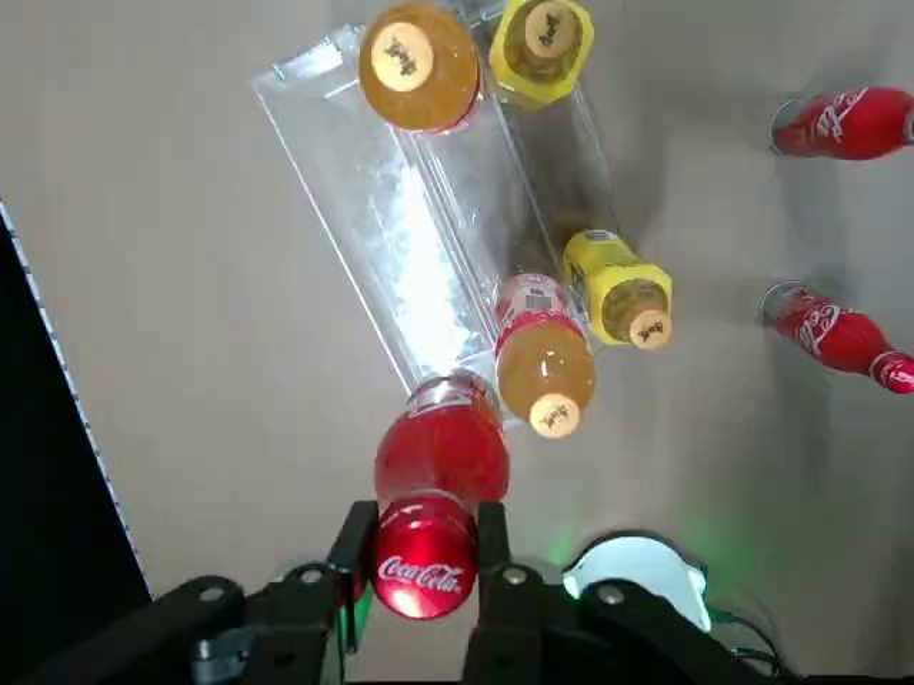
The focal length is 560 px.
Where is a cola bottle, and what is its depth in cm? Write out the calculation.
Pixel: (443, 453)
Edges: (378, 493), (502, 496)
Span in pixels = √((502 − 378)² + (496 − 493)²) = 124 px
Physical span ≈ 4.1 cm
Distance from the camera = focal length × physical span ÷ span in pixels = 560 × 4.1 ÷ 124 = 18.5 cm
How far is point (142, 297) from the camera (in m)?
0.617
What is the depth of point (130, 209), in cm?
58.0
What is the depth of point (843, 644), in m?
0.743
